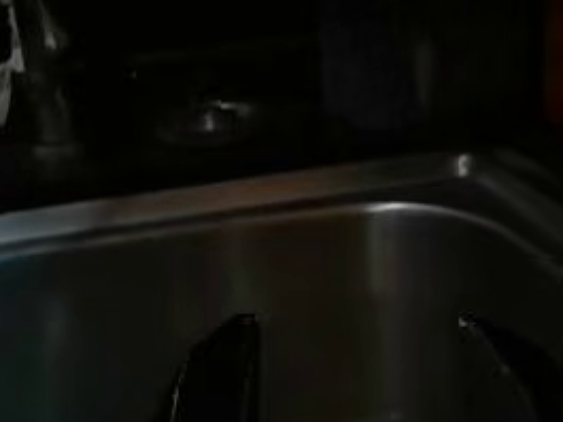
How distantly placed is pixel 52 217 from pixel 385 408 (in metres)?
0.233

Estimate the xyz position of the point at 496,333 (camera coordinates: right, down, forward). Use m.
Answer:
(0.026, 0.015, 0.102)

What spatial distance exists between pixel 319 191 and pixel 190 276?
9.3cm

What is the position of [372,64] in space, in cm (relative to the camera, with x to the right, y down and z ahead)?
(5.8, -9.3, 54.0)

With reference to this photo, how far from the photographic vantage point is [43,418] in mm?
514

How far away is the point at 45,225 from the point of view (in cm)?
49.8

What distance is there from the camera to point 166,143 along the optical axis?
54.6 centimetres

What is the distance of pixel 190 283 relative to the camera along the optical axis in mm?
508

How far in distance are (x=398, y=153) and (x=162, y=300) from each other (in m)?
0.173

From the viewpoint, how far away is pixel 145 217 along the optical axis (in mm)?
504

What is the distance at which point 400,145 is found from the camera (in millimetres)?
546

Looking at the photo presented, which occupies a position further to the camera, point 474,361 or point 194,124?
point 194,124

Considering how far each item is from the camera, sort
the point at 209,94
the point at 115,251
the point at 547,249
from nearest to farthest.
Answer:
1. the point at 547,249
2. the point at 115,251
3. the point at 209,94

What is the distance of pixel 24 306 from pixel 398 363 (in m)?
0.224

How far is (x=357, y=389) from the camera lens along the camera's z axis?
53.1cm

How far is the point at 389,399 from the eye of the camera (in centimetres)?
52.8

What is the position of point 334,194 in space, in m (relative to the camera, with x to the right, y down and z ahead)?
(0.032, -0.011, 0.521)

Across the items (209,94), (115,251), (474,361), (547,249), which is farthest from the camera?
(209,94)

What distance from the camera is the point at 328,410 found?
1.743 ft

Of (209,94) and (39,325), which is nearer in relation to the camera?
(39,325)

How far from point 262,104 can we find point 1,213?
185 millimetres

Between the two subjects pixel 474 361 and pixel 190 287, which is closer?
pixel 474 361

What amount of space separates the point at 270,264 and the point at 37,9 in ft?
0.648
